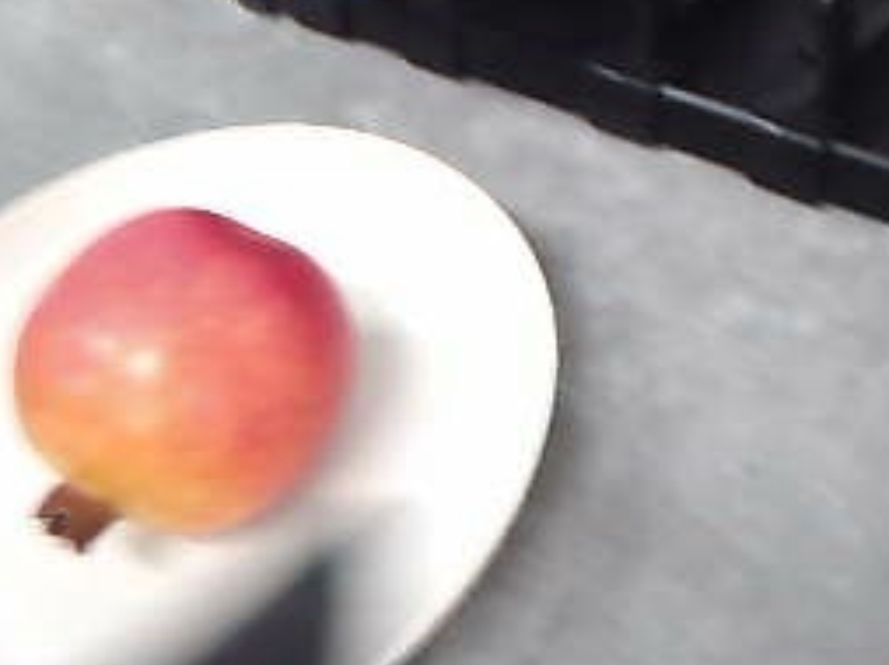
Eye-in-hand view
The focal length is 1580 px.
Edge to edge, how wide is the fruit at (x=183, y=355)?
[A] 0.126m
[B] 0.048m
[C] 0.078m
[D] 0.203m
C
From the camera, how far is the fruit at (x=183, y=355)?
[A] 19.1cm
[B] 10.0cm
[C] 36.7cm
C
